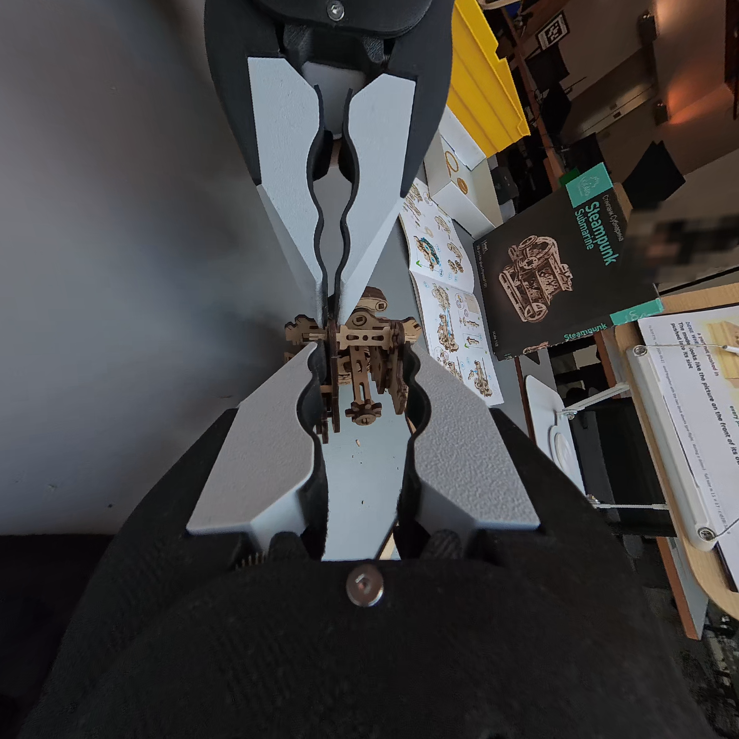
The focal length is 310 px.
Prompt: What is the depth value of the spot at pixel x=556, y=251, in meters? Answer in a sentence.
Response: From where the picture was taken, the spot at pixel x=556, y=251 is about 0.382 meters away.

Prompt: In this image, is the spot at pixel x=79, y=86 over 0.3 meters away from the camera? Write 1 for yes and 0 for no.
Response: 0

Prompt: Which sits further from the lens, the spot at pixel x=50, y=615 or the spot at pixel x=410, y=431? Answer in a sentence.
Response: Depth comparison of the spot at pixel x=410, y=431 and the spot at pixel x=50, y=615: the farther is the spot at pixel x=410, y=431.

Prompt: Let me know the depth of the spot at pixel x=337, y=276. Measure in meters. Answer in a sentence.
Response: From the lens, the spot at pixel x=337, y=276 is about 0.139 meters away.

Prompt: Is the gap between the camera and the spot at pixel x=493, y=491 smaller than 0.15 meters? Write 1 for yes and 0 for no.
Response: 1

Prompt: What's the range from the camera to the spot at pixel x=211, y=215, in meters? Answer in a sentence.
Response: The photo places the spot at pixel x=211, y=215 at a depth of 0.185 meters.

